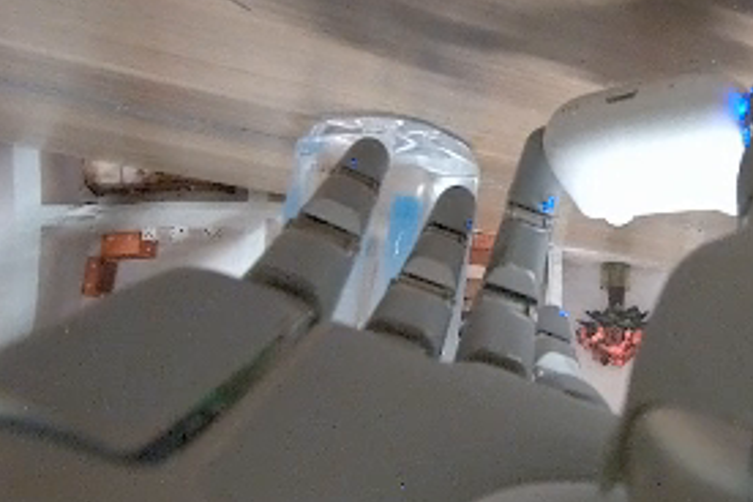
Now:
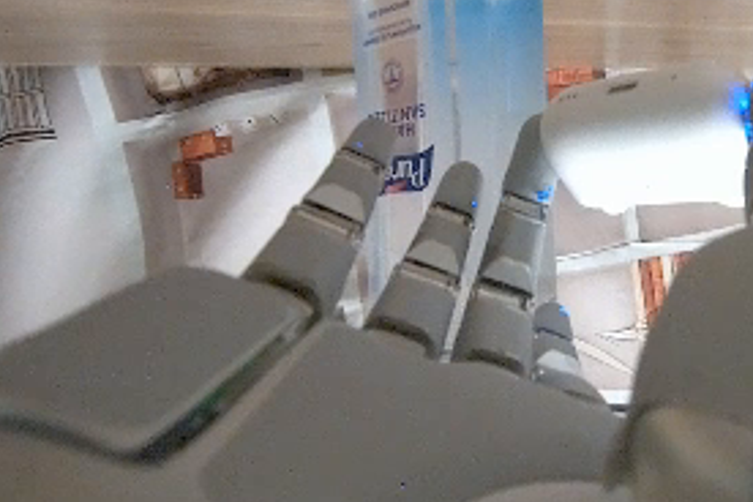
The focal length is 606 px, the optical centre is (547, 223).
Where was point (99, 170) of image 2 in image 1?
[7, 249]
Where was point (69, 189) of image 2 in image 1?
out of view
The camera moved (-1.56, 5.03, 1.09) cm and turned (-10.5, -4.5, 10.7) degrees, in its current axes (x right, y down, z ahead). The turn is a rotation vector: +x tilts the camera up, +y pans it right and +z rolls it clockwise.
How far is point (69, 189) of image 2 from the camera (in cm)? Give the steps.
Match in image 1: out of view, so can't triangulate
Estimated depth ≈ 55.7 cm
